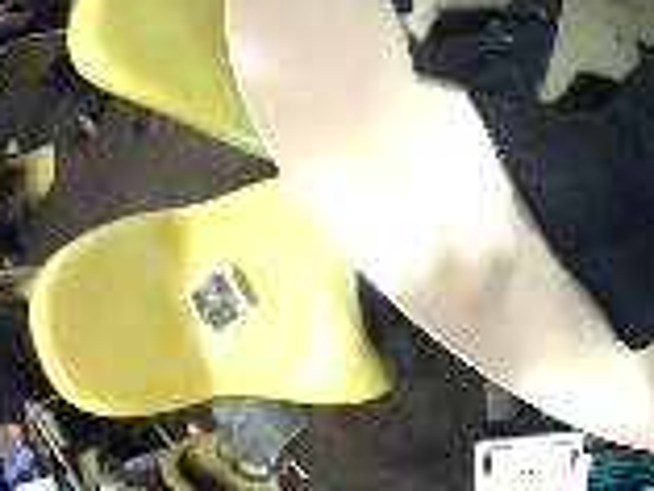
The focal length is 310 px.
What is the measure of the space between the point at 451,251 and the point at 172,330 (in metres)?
0.68

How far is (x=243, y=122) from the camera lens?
1.746 ft

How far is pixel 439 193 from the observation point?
10.52 inches

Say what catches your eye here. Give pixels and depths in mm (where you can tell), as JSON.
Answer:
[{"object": "table", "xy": [414, 118], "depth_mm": 276}, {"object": "clothing", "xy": [643, 160]}]

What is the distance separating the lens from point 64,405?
136.4cm

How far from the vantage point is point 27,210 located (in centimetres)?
194.6

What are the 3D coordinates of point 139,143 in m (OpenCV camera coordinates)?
(-0.922, -0.602, 1.522)

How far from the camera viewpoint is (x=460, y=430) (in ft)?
3.12

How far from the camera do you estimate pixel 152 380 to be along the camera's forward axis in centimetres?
59.4

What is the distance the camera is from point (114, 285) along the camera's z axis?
1.968 ft

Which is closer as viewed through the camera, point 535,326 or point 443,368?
point 535,326

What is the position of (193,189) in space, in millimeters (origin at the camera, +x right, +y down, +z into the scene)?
(-576, -280, 1386)

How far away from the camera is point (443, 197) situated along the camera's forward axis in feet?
0.87

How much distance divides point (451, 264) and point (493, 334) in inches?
2.69

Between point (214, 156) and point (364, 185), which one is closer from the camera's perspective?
point (364, 185)

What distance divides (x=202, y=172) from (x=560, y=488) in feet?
4.95

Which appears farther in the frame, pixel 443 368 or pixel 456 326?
pixel 443 368

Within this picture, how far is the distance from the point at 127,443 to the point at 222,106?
194.4 centimetres
